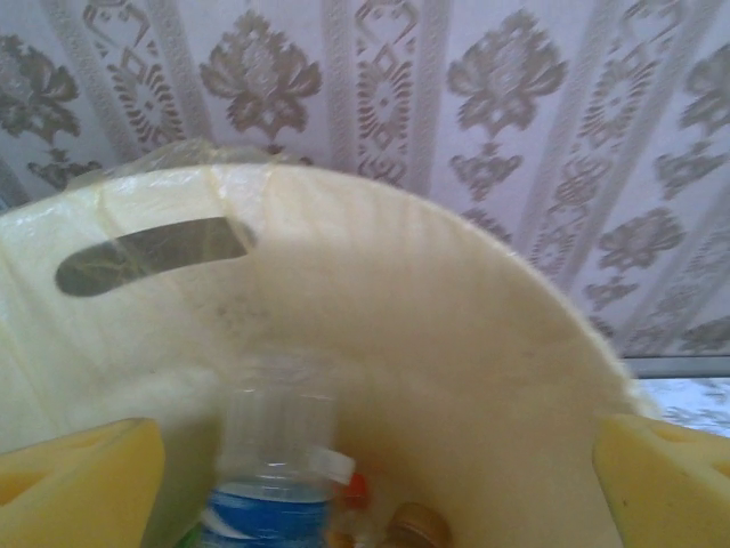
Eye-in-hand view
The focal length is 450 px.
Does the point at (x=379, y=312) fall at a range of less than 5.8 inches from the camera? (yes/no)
no

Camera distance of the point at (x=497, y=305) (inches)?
6.4 inches

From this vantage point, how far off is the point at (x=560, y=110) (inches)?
10.7 inches

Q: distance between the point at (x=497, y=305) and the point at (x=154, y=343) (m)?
0.185 meters

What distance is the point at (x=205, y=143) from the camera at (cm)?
28.5 centimeters

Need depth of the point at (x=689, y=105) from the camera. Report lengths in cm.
27.1 centimeters

